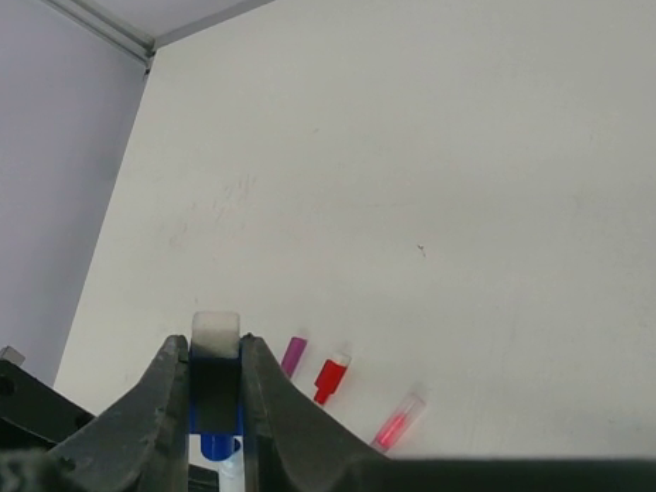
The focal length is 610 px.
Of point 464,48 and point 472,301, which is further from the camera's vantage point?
point 464,48

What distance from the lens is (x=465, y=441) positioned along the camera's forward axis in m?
0.391

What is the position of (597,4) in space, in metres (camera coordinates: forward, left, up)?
(0.446, -0.175, 0.159)

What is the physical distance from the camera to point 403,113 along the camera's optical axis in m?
0.516

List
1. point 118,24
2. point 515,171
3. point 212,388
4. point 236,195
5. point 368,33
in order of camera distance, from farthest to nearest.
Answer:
point 118,24, point 236,195, point 368,33, point 515,171, point 212,388

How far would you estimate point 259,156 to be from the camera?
24.17 inches

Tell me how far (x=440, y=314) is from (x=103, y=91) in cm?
65.5

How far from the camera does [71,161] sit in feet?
2.724

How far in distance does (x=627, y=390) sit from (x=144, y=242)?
1.680 feet

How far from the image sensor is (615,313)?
369 millimetres

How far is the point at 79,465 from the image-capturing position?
6.7 centimetres

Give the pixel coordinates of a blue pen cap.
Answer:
(215,448)

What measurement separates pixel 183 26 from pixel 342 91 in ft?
1.197

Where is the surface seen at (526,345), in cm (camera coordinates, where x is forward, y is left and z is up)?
(39.1, -11.8, -6.1)

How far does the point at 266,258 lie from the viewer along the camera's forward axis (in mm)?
557

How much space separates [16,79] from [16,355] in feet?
2.179

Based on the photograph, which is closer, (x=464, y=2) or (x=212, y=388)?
(x=212, y=388)

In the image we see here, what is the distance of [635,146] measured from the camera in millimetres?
396
